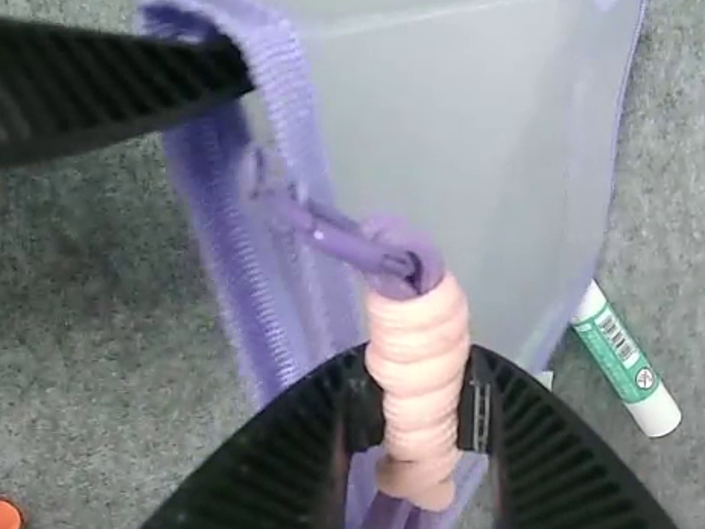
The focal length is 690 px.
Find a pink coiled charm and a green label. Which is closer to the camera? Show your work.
Pink coiled charm: pixel (415, 330), depth ≈ 11.7 cm
Green label: pixel (625, 362), depth ≈ 32.0 cm
Depths: 11.7 < 32.0
Closer: pink coiled charm
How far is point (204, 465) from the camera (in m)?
0.094
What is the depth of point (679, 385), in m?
0.347
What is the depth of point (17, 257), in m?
0.264
